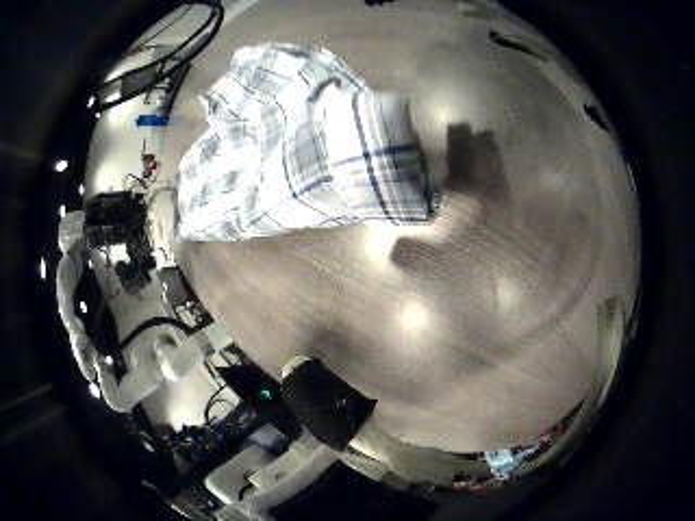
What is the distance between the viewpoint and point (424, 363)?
13.5cm

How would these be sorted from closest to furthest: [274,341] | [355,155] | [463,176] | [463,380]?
1. [355,155]
2. [463,176]
3. [463,380]
4. [274,341]

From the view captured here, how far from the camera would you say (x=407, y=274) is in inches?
4.83

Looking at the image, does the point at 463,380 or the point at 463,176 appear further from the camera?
the point at 463,380

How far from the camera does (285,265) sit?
7.11 inches

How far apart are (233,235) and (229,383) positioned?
0.599m

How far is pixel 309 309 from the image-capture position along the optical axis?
7.17 inches

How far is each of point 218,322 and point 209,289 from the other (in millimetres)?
116

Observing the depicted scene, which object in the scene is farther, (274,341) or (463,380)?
(274,341)

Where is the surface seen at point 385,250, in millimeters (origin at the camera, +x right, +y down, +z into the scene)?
(34, -4, 126)

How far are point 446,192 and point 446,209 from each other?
1.2 centimetres

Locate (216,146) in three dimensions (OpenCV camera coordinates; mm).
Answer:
(-165, -144, 153)

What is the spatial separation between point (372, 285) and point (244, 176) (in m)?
0.159

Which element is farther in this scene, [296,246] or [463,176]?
[296,246]

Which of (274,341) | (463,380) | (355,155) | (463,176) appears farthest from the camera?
(274,341)

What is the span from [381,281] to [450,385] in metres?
0.149

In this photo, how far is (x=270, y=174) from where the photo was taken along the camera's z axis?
0.300 feet

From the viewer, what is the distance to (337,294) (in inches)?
6.22

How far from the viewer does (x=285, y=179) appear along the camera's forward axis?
0.084 meters

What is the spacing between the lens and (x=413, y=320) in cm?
13.0

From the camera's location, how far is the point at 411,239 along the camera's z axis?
11.4cm

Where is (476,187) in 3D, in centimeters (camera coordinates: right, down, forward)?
(9.0, -4.6, 8.4)

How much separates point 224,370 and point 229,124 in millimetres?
737
